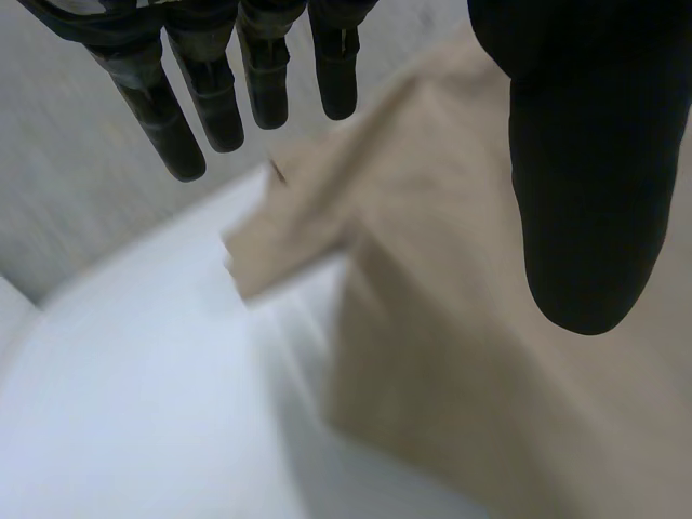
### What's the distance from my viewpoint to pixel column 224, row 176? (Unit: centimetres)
approximately 68.6 cm

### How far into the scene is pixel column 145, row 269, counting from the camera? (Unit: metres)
approximately 0.574 m

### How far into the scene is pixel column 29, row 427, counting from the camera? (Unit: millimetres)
approximately 392 mm

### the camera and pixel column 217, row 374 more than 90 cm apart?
no

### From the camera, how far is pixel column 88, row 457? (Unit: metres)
approximately 0.341 m

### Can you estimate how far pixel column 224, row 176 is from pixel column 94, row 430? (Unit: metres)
approximately 0.432 m

